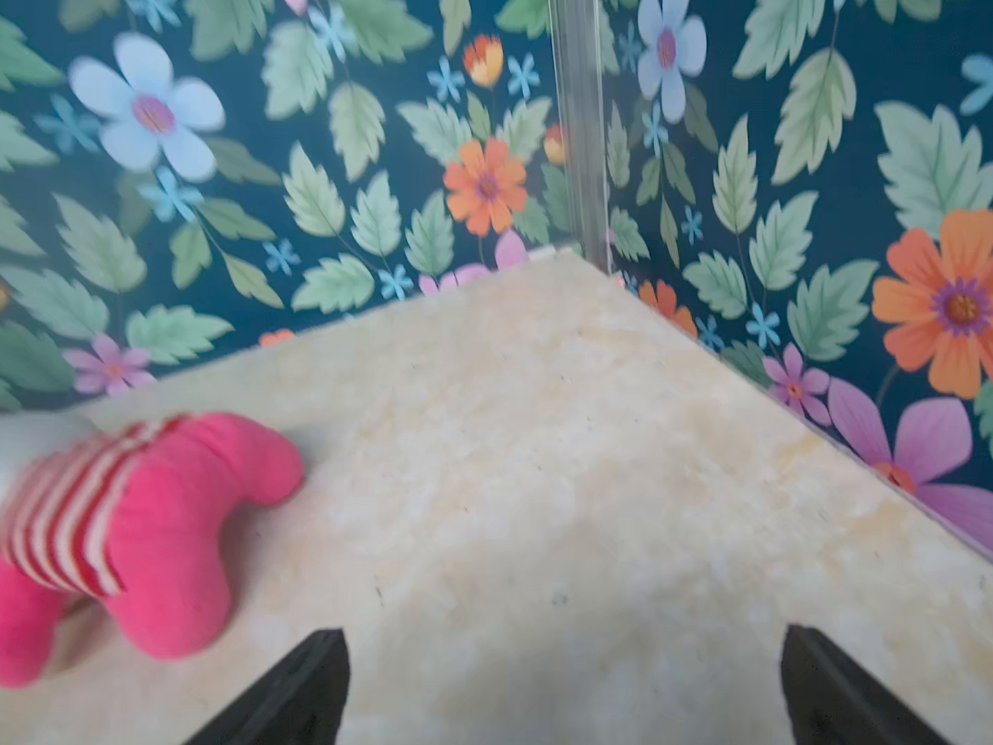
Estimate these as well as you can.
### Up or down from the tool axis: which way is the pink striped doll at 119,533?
down

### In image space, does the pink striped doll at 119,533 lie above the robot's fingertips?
yes

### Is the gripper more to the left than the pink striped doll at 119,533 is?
no

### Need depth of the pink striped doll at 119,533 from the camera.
17.8 centimetres

